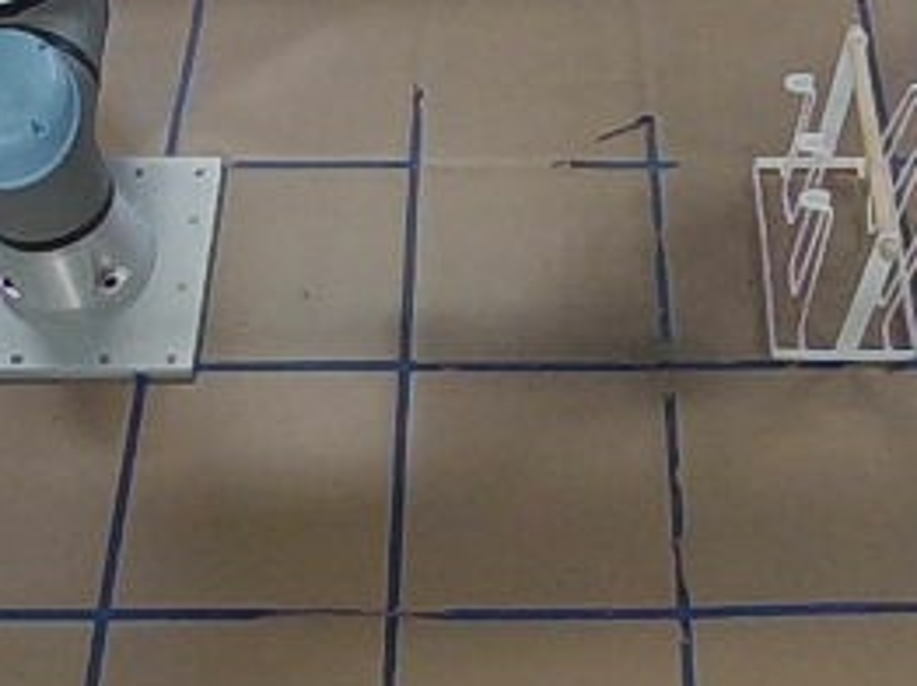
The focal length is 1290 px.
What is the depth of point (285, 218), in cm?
126.3
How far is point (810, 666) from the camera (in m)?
1.04
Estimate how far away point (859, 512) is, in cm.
110.6
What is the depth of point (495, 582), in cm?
107.4
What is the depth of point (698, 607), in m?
1.06
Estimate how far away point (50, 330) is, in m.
1.18
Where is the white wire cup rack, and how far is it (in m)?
(841, 253), 1.228 m
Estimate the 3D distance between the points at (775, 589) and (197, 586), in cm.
48.0
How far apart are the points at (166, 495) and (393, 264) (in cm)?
30.8
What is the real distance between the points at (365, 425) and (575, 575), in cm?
23.3
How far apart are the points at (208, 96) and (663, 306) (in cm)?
53.2
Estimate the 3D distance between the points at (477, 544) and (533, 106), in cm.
50.1
